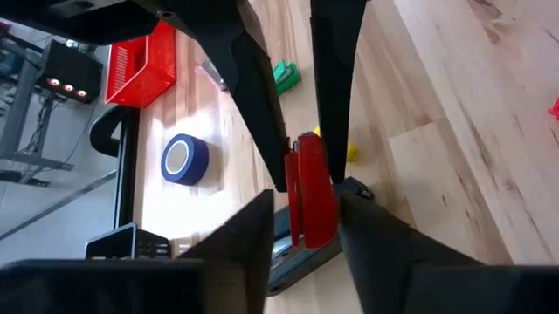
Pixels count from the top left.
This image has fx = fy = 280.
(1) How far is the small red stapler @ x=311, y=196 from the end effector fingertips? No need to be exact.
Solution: roughly 21 mm
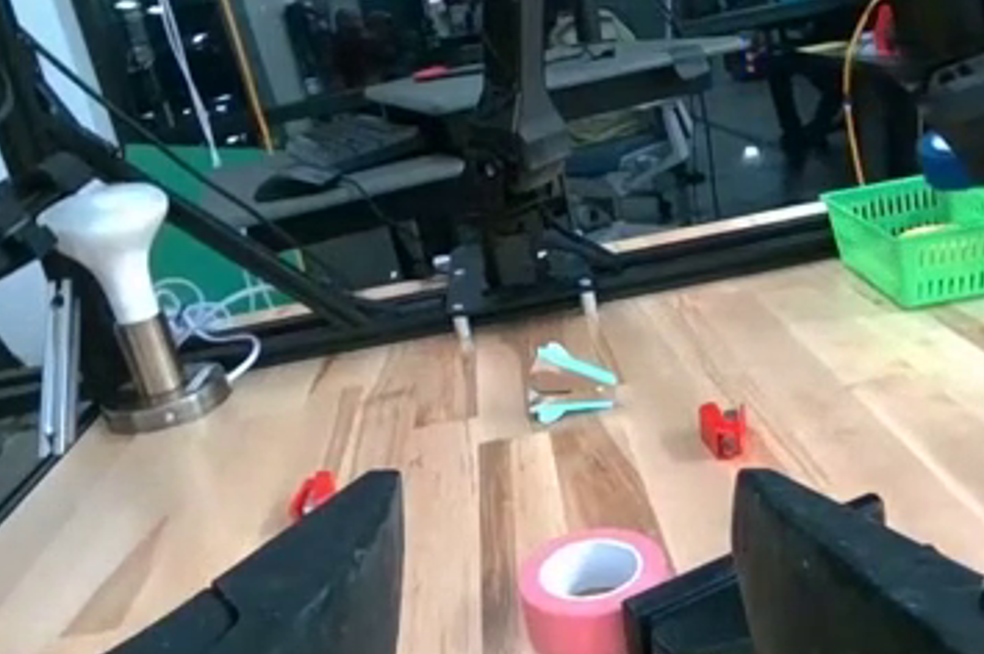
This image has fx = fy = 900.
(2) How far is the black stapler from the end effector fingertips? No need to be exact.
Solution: roughly 229 mm
